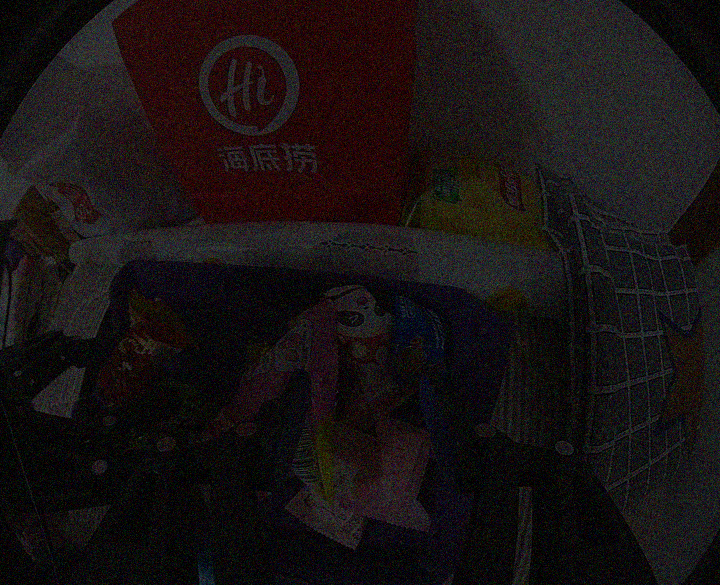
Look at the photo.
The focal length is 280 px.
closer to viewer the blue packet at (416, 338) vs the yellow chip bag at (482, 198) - The blue packet
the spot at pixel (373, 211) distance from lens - 22.2 centimetres
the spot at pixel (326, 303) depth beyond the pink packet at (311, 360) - 3.2 centimetres
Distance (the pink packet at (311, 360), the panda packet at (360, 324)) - 3.6 centimetres
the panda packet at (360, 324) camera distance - 15.6 centimetres
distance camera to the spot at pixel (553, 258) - 19.8 centimetres
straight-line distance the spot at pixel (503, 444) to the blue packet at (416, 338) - 10.0 centimetres
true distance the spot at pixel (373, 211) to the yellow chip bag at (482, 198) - 10.1 centimetres
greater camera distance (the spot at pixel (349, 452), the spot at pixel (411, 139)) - The spot at pixel (411, 139)
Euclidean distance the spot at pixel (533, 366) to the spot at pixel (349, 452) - 16.2 centimetres
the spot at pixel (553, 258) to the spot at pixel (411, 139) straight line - 19.0 centimetres
